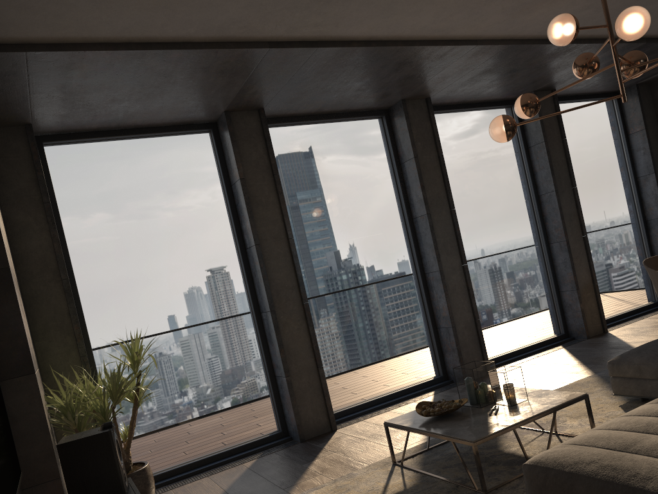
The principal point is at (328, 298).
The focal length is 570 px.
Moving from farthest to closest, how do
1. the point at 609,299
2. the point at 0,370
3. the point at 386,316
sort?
the point at 609,299 → the point at 386,316 → the point at 0,370

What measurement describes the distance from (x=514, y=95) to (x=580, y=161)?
4.65 ft

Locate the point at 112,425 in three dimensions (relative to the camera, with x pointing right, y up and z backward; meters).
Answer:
(-1.05, -0.61, -2.76)

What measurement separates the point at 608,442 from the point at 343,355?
132 inches

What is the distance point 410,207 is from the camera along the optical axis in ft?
20.0

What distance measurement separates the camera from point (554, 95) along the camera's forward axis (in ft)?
22.4

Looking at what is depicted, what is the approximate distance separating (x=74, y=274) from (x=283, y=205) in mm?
1857

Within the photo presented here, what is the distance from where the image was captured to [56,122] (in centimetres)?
439

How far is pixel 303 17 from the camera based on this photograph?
371cm

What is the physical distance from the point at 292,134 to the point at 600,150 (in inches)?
176

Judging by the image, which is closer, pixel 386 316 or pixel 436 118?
pixel 386 316

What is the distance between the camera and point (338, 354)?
5.62 meters

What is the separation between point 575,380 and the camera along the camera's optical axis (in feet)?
16.6

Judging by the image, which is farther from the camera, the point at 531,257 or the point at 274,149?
the point at 531,257

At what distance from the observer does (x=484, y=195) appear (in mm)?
6618

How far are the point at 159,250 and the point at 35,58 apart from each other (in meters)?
1.88

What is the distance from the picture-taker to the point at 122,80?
392 cm

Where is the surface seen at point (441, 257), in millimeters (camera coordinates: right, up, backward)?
(1173, 433, -5936)

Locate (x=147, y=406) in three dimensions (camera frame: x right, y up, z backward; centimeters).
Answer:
(-153, -90, -479)

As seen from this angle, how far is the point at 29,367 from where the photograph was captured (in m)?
3.14

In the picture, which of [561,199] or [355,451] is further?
[561,199]

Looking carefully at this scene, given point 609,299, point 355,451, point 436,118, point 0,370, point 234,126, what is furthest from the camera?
point 609,299

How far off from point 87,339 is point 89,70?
6.79ft
